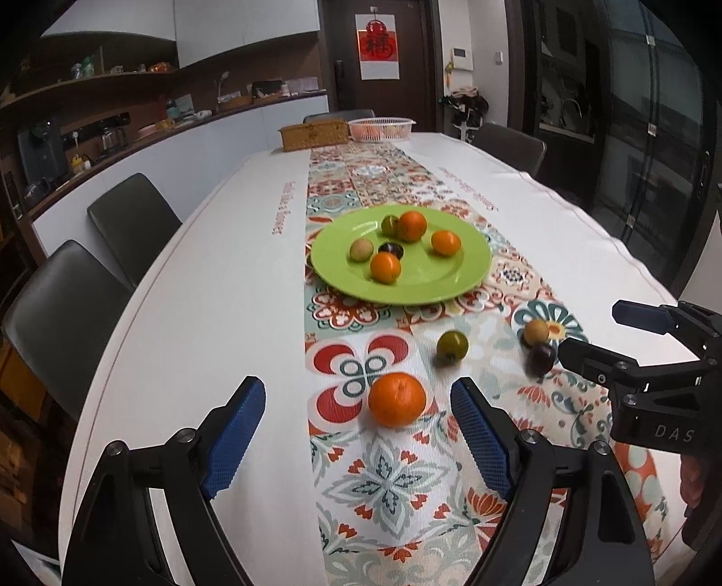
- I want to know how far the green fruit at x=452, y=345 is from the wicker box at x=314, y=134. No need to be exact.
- About 0.99 m.
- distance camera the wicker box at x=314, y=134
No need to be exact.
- About 0.89 m.
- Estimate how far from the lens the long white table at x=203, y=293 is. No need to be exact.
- About 0.32 m.
